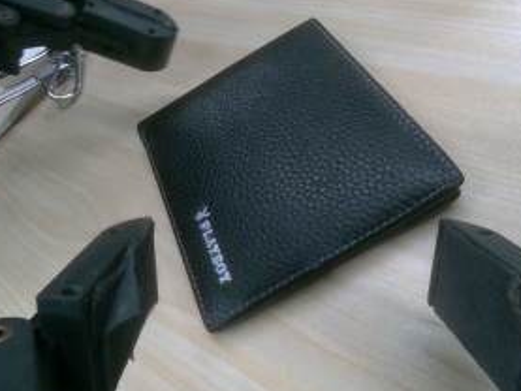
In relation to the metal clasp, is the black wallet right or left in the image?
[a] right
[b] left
[a] right
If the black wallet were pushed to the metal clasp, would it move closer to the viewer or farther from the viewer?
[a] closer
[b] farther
[b] farther
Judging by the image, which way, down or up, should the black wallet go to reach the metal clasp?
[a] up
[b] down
[a] up
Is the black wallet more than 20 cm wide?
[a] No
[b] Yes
[a] No
